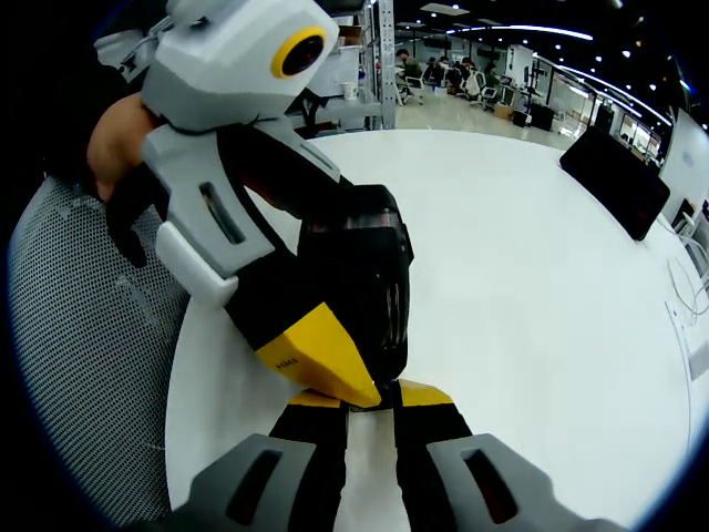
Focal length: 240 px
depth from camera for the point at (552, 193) 24.5 centimeters
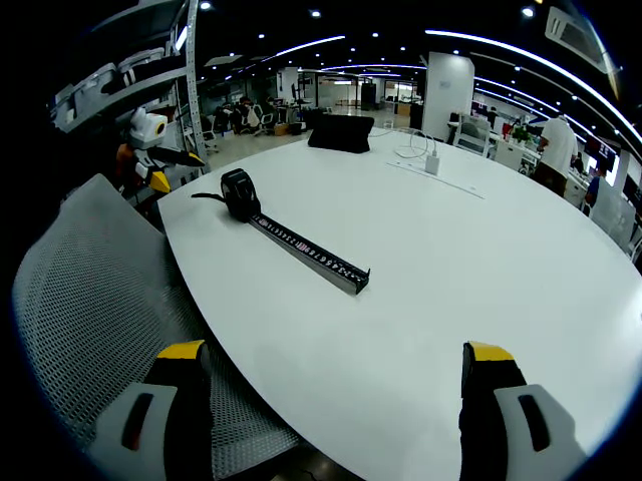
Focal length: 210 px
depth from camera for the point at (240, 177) 33.1 centimeters
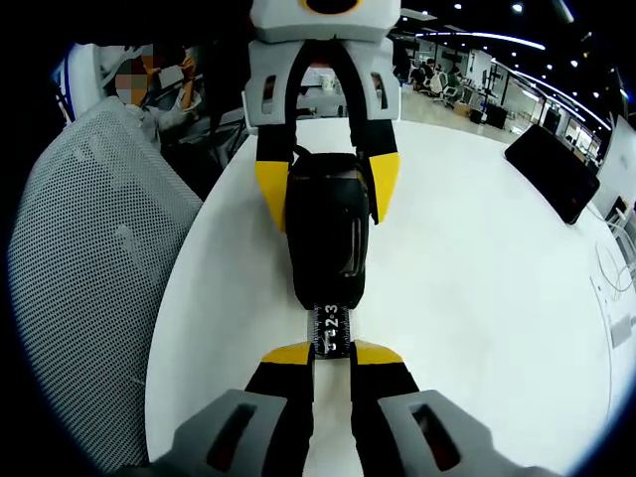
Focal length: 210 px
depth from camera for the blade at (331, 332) 12.2 centimeters
